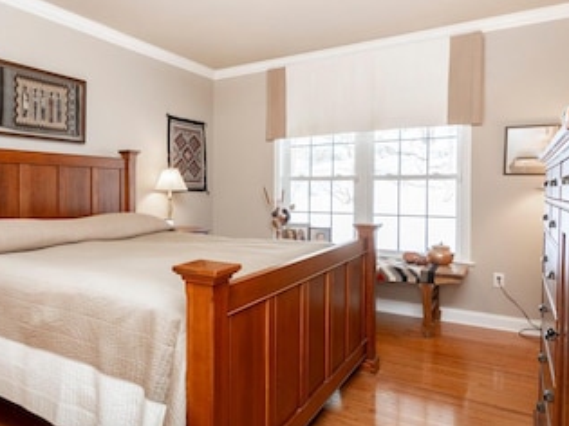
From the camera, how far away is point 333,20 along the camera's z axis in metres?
3.72

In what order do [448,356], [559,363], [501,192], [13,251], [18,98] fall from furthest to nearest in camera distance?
1. [501,192]
2. [448,356]
3. [18,98]
4. [13,251]
5. [559,363]

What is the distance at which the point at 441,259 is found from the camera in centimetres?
392

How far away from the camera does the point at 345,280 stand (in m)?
2.66

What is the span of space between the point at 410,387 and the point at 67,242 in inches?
85.1

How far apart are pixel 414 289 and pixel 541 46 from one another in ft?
6.95

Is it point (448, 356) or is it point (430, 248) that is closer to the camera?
point (448, 356)

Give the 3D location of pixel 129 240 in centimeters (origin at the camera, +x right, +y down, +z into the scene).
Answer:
(-106, 19, 294)

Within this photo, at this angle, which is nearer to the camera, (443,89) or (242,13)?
(242,13)

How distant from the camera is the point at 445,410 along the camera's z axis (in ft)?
8.62

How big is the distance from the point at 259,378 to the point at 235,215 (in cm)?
342

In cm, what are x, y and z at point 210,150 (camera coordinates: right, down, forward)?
(-86, -69, 501)

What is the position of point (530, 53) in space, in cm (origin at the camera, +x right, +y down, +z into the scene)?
(176, -121, 394)

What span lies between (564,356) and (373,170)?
3203mm

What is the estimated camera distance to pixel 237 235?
4.95m

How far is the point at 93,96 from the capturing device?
11.3 feet

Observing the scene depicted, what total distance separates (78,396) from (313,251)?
1.29m

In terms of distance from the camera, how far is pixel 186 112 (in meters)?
4.59

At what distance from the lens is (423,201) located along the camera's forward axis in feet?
14.3

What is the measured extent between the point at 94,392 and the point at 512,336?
3.35 m

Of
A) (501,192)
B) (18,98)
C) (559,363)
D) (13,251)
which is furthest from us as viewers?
(501,192)

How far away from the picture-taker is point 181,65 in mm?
4464

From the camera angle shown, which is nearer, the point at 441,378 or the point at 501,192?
the point at 441,378
